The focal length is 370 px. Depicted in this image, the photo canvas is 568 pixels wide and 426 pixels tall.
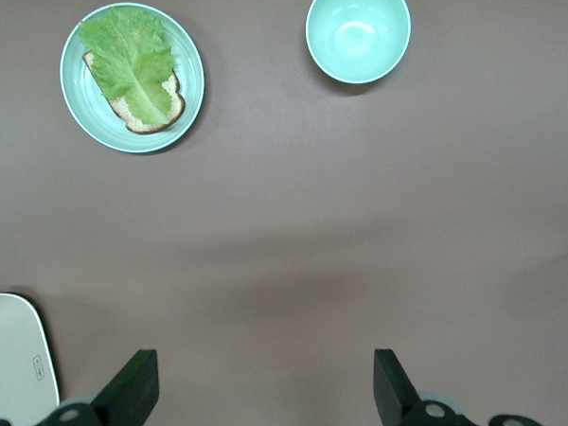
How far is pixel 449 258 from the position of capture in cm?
57.1

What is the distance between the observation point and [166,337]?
598 millimetres

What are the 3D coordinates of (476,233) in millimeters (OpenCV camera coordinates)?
(300, 32, 564)

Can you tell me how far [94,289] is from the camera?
58.7 cm

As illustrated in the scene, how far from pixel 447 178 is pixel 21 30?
65.4 centimetres

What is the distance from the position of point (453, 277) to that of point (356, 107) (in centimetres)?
30.8

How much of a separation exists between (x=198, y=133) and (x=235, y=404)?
1.481 feet

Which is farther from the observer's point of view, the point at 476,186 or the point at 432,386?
the point at 432,386

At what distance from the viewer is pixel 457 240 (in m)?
0.566

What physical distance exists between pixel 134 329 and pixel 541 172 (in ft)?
2.245

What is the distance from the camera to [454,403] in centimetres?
60.7

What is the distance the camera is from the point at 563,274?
0.572 m

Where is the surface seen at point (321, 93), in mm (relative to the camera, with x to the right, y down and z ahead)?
(54, -174, 535)

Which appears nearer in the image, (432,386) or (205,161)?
(205,161)

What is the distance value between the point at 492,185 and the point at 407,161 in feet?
0.451

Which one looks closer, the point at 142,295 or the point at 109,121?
the point at 109,121

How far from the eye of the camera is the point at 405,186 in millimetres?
554

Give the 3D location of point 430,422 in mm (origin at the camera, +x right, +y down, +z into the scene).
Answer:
(40, 57, 97)

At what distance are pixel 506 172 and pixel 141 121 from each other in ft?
1.787

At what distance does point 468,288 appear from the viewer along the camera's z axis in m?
0.578

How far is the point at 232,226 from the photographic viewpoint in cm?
56.7
